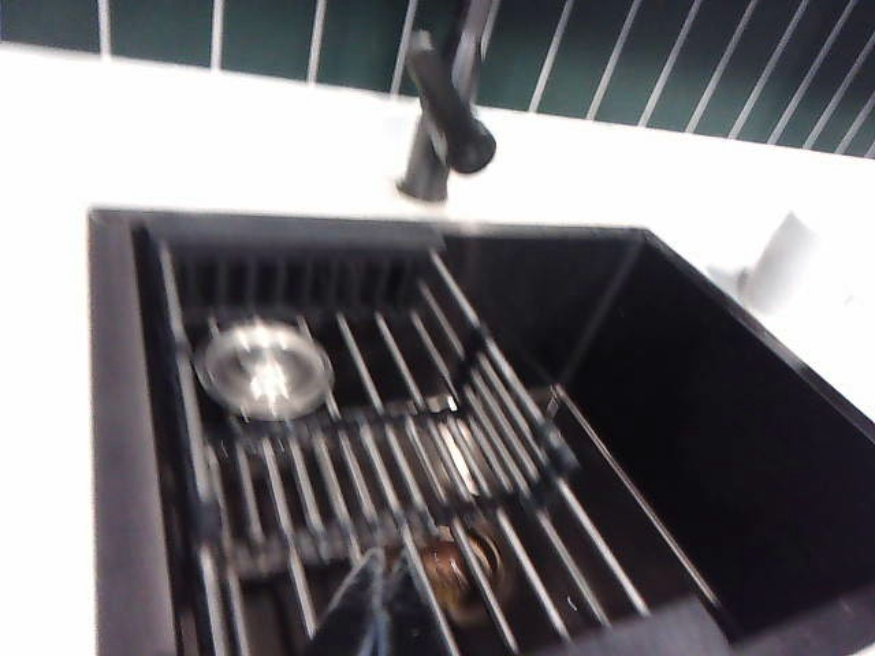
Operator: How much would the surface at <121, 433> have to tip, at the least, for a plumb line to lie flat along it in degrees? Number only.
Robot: 89
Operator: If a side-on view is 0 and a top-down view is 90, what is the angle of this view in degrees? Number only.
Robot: 35
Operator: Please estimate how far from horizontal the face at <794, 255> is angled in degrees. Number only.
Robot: 84
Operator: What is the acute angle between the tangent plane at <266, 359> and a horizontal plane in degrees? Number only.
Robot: 7
